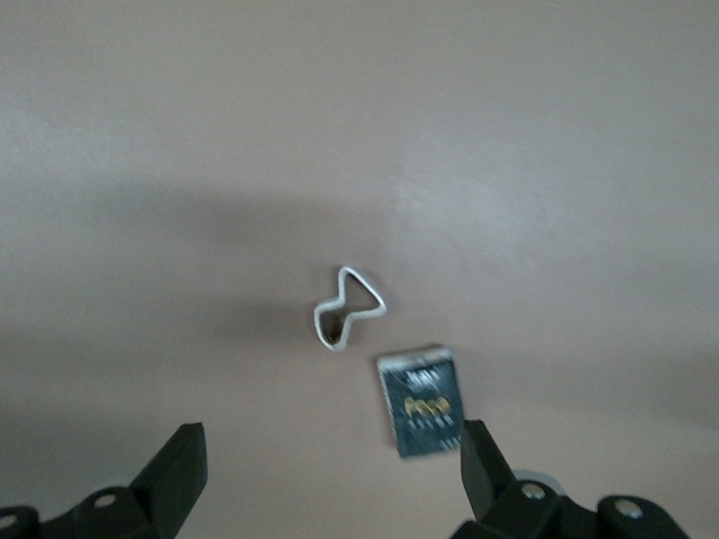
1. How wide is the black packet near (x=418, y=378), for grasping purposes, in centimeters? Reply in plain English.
To fit around the black packet near (x=418, y=378), the fingers should spread 5.0 centimeters.
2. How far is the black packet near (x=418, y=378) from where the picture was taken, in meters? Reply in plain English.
Along the camera's viewing axis, the black packet near (x=418, y=378) is 0.299 meters out.
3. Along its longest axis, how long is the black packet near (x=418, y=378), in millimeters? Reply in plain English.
The length of the black packet near (x=418, y=378) is about 72 millimeters.
